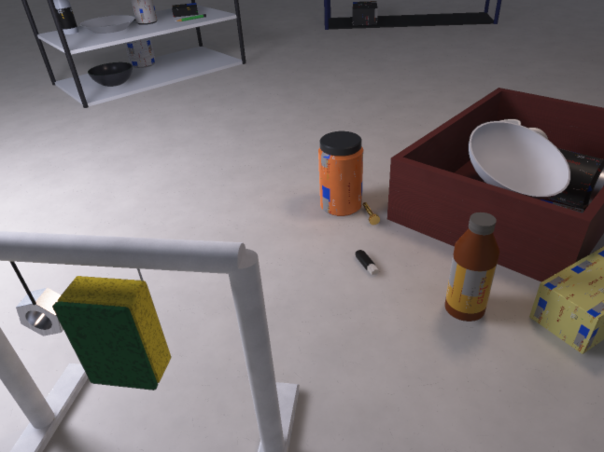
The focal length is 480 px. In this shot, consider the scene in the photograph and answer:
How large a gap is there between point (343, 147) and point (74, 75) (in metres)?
0.939

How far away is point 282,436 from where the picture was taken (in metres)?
0.478

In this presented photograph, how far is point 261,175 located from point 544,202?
21.68 inches

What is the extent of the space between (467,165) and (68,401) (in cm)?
81.9

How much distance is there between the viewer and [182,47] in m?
1.907

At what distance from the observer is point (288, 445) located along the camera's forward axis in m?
0.500

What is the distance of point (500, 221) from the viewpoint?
692 millimetres

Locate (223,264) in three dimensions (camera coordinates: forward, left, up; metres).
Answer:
(0.341, 0.056, -0.027)

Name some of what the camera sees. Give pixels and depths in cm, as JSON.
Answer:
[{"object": "sponge", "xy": [114, 331], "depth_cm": 36.6}, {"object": "bowl", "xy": [518, 159], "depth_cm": 80.2}, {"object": "jar", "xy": [341, 172], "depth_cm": 80.5}]

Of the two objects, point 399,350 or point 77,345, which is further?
point 399,350

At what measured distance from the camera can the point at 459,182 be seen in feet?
2.327

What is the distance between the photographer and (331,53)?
1.719 meters

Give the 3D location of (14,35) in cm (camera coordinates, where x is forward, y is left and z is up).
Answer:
(223.9, 132.1, 87.4)

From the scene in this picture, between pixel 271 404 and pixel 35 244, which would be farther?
pixel 271 404

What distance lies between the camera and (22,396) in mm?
492

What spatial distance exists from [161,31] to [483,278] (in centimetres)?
125.5

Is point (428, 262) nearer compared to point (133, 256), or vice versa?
point (133, 256)

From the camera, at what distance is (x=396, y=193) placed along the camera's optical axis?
80.4 centimetres
